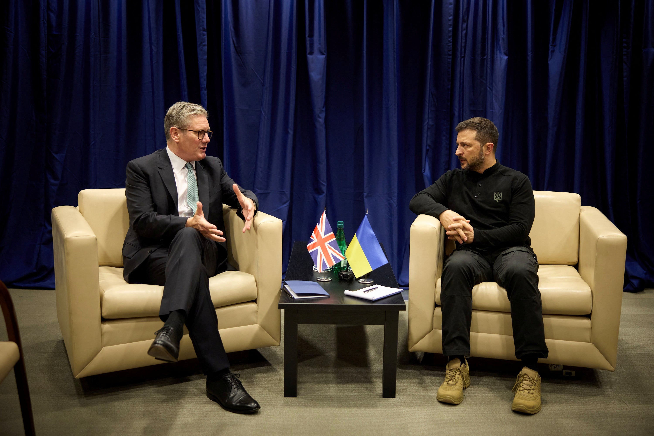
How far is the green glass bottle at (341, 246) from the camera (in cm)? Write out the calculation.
Edges: (342, 220), (341, 270)
Physical size ≈ 24.7 cm
Size in pixels = √((342 − 341)² + (270 − 220)²) = 50 px
Focal length ≈ 520 px
Depth = focal length × physical size / size in pixels = 520 × 24.7 / 50 = 256.9 cm
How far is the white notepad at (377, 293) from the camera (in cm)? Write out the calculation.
Edges: (344, 292), (402, 290)
Physical size ≈ 24.7 cm
Size in pixels = √((402 − 344)² + (292 − 290)²) = 58 px
Depth = focal length × physical size / size in pixels = 520 × 24.7 / 58 = 221.4 cm
